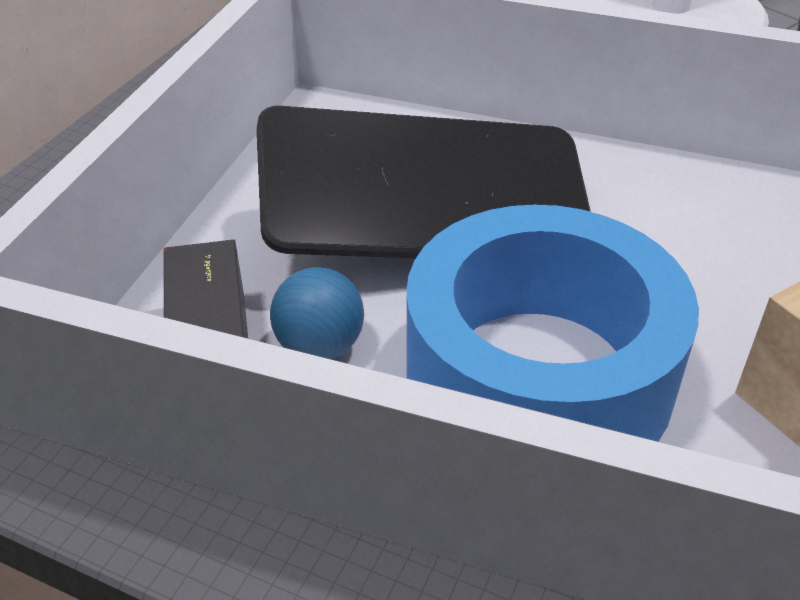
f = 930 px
How far does the spot at pixel 66,137 lie from the point of view of this shot?
A. 34.5cm B. 53.7cm C. 83.7cm D. 22.2cm
=> B
Distance of the ball at 317,313 from camera < 20cm?
A. Yes B. No
=> B
Compare the depth of the spot at pixel 214,390 and the spot at pixel 471,266. Which is farther?
A. the spot at pixel 214,390 B. the spot at pixel 471,266
=> B
What's the camera depth reading for the spot at pixel 788,469?
A. 19.3cm B. 10.4cm C. 35.9cm
=> C
